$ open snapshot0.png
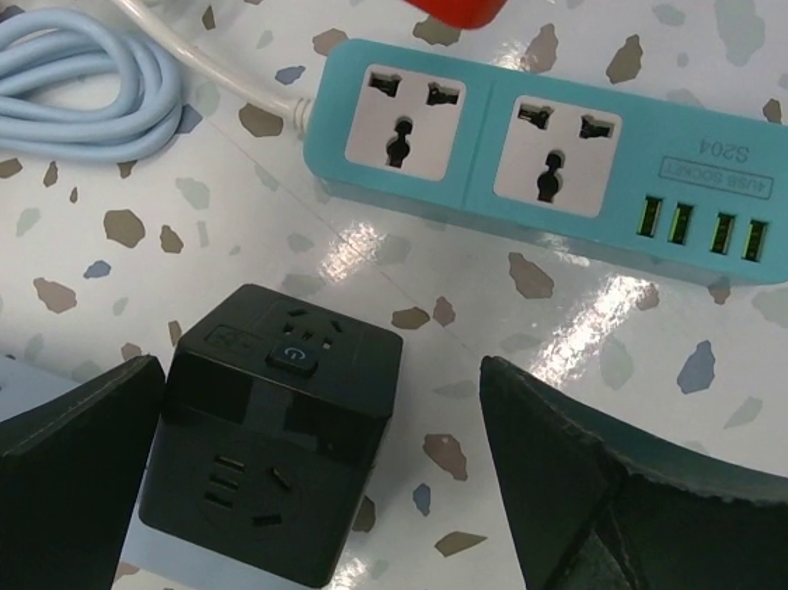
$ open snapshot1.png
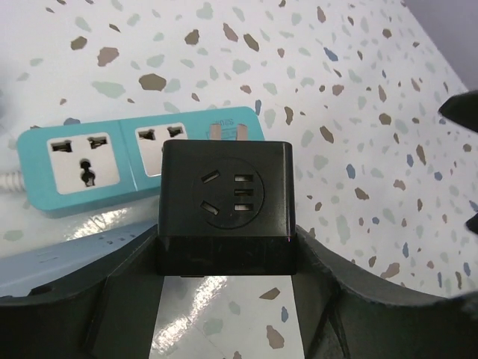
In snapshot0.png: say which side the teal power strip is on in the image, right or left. Right
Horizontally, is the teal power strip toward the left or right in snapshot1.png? Left
